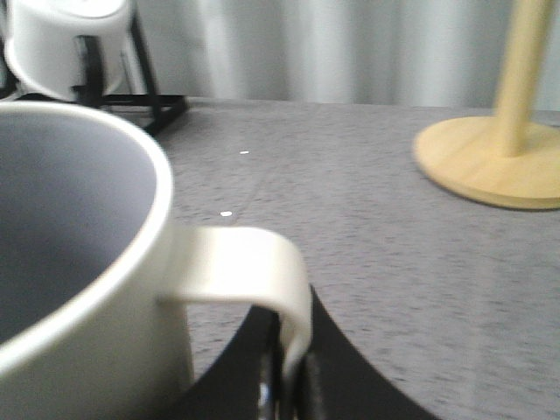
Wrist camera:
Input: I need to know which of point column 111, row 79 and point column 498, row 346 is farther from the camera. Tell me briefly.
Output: Point column 111, row 79 is farther.
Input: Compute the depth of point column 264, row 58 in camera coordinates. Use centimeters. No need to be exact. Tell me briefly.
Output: Estimated at 52 cm.
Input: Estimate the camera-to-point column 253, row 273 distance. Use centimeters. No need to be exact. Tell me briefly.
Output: It's about 7 cm away.
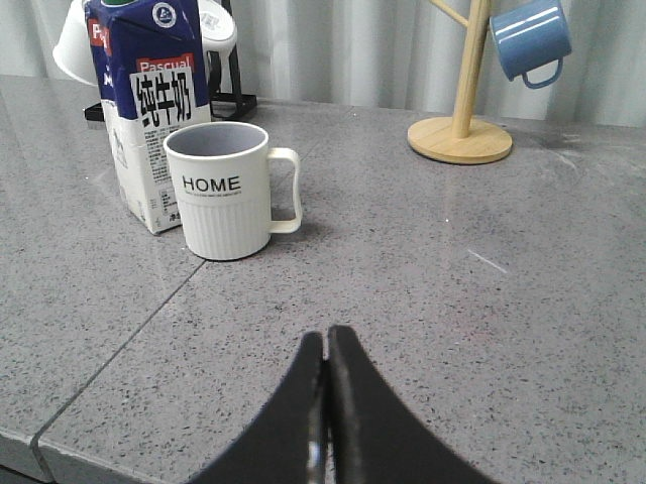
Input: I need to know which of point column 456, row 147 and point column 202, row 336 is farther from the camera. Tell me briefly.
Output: Point column 456, row 147 is farther.
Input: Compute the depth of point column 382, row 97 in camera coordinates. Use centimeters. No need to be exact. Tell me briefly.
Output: Estimated at 80 cm.
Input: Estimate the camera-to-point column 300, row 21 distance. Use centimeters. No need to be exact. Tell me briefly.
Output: It's about 77 cm away.
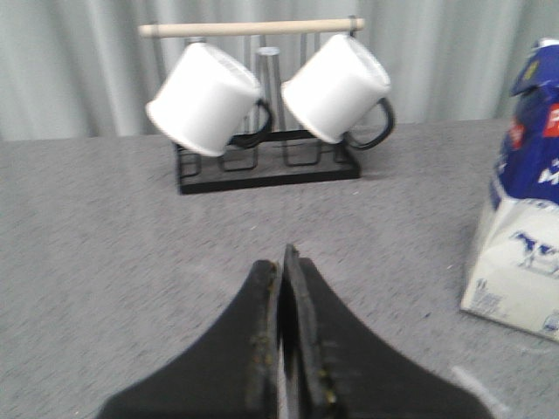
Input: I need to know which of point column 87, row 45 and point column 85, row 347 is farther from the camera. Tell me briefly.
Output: Point column 87, row 45 is farther.
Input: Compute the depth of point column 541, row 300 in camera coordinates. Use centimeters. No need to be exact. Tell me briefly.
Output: Estimated at 32 cm.
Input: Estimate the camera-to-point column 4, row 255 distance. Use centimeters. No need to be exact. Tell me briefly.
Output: It's about 42 cm away.
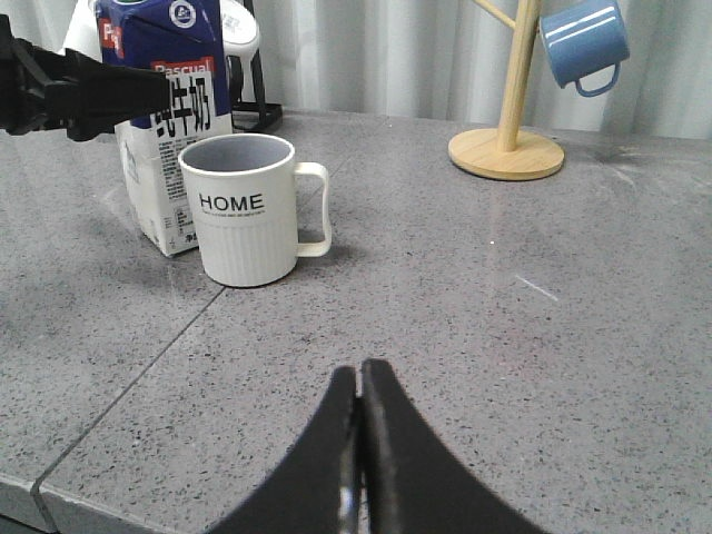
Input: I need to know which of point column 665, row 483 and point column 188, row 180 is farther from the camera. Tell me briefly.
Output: Point column 188, row 180 is farther.
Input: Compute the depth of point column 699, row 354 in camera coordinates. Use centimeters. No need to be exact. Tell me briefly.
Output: Estimated at 35 cm.
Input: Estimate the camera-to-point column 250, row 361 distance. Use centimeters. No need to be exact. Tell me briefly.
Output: It's about 35 cm away.
